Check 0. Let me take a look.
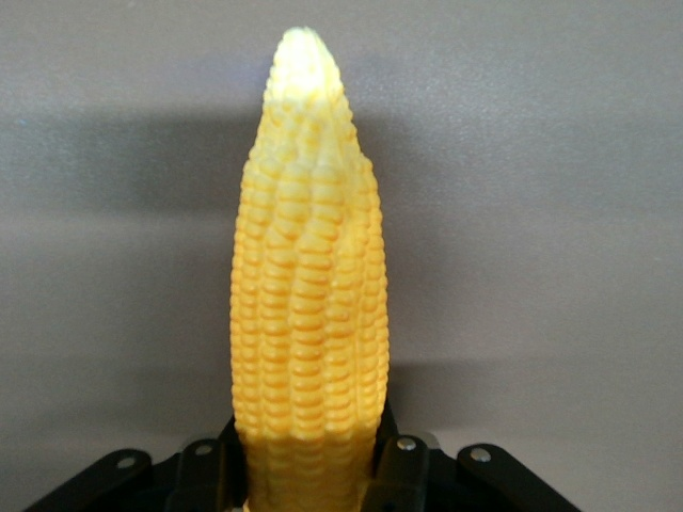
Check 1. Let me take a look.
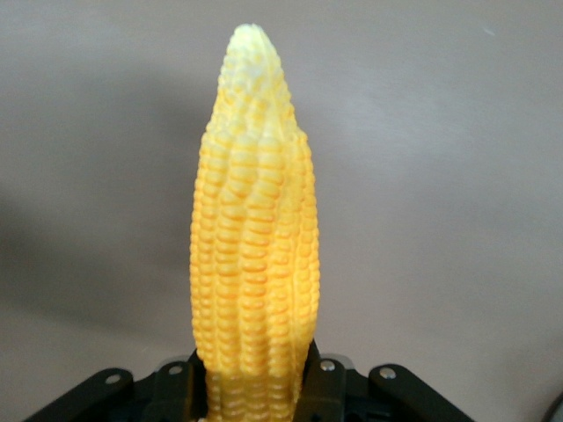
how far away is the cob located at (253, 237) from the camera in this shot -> I'd say 11.1 cm.
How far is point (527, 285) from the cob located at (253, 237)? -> It's about 35.0 cm.
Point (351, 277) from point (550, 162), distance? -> They're about 21.0 cm apart.
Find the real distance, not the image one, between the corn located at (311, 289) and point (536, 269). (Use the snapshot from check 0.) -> Roughly 8.0 cm in a straight line.
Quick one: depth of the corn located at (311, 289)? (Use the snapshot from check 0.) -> Looks like 10.7 cm.
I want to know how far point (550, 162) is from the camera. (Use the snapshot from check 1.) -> About 30.6 cm from the camera.
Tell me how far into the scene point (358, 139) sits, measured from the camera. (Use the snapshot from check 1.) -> Looks like 30.8 cm.
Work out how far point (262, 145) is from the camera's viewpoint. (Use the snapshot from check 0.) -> 10.9 cm, roughly.
